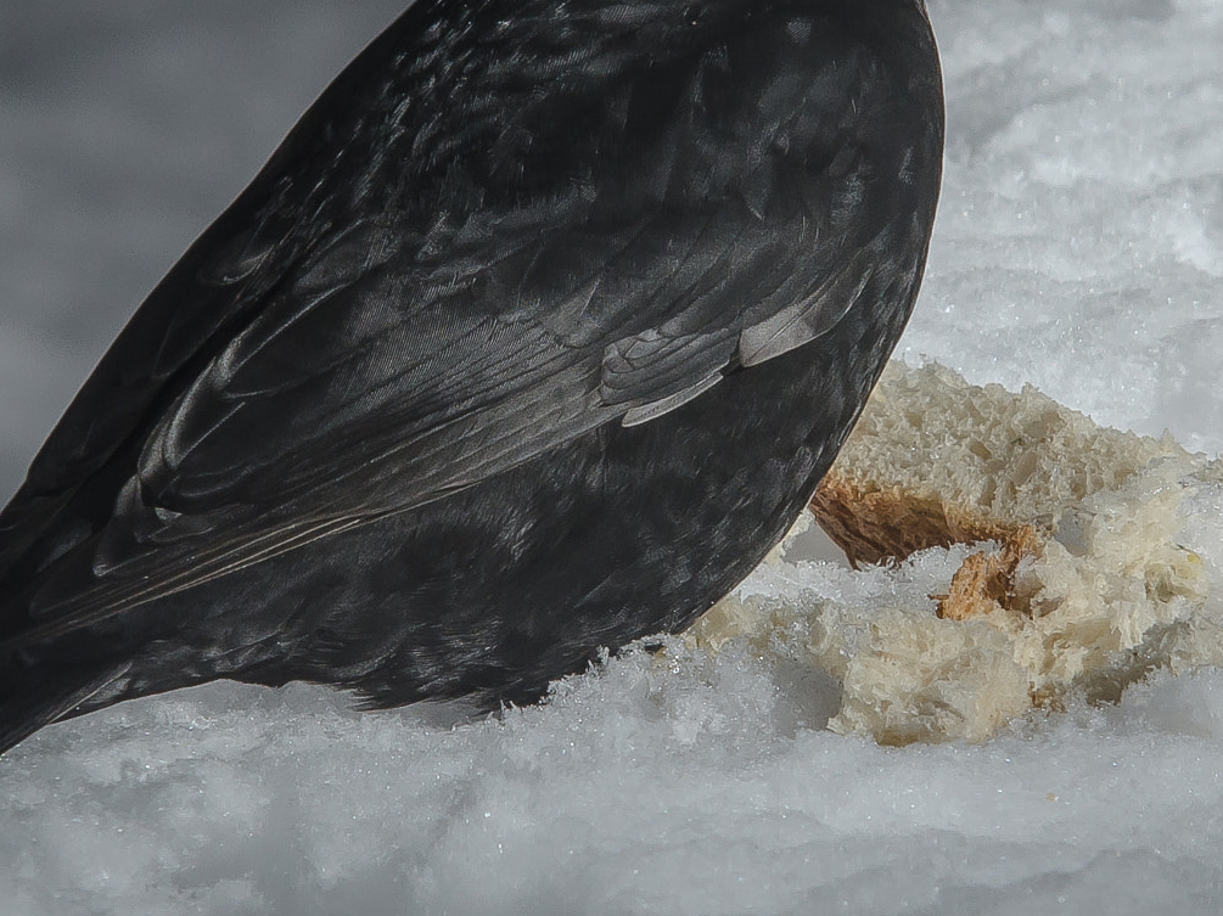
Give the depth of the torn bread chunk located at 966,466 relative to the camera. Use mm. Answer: 240 millimeters
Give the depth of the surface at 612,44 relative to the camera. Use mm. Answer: 221 millimeters
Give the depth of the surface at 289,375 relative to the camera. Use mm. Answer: 196 millimeters
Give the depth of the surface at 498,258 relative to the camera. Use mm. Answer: 201 millimeters
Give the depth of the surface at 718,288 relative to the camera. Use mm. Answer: 207 millimeters
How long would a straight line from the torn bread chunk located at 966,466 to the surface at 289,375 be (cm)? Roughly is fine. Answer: 9 centimeters
